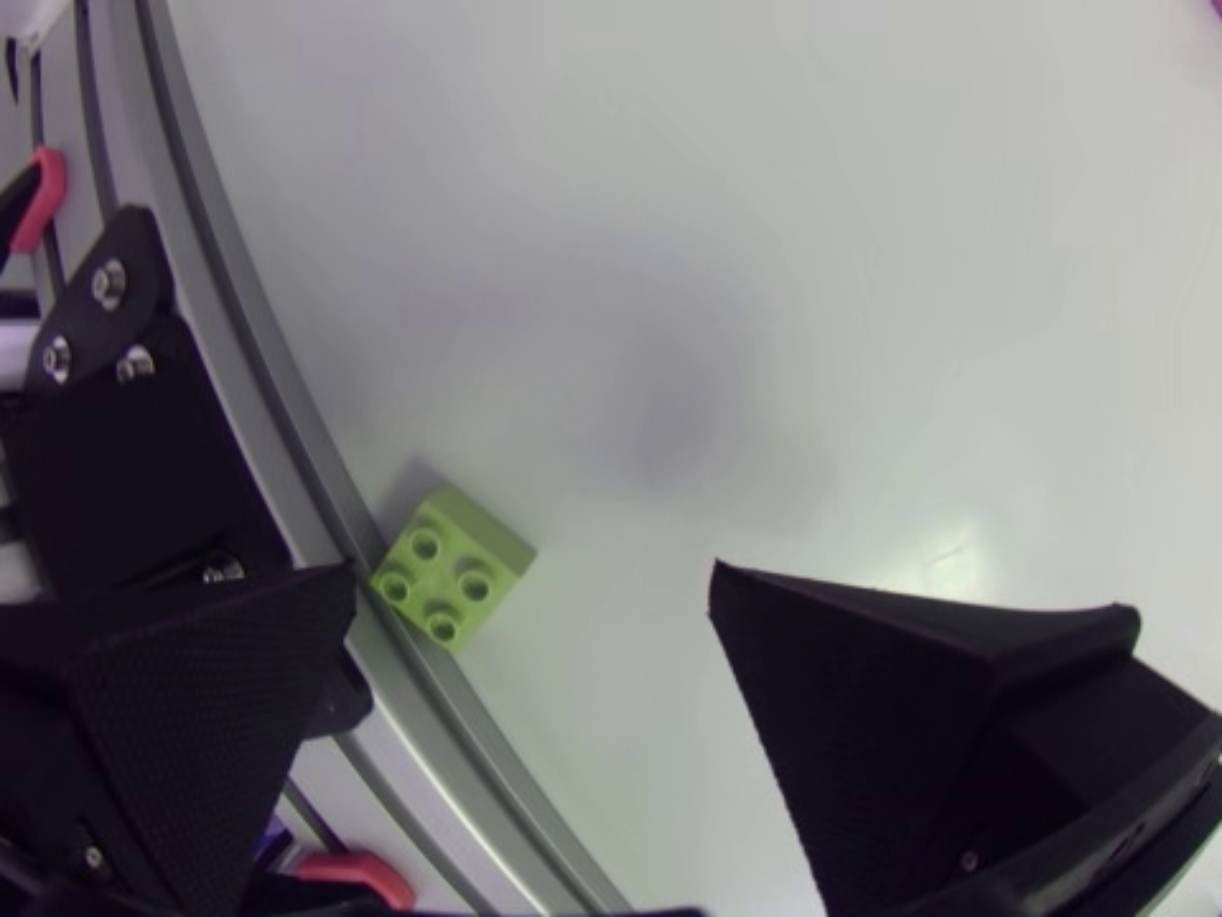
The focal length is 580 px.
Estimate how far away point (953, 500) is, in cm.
12.8
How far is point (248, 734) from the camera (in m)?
0.06
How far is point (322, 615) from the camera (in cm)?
8.9
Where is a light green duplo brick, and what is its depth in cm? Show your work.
Pixel: (456, 561)
Opposite edges: (403, 531), (497, 605)
Size in the image = √((497 - 403)² + (605 - 531)²) = 120 px
Physical size ≈ 3.0 cm
Distance from the camera = focal length · physical size / size in the image = 580 · 3.0 / 120 = 14.5 cm
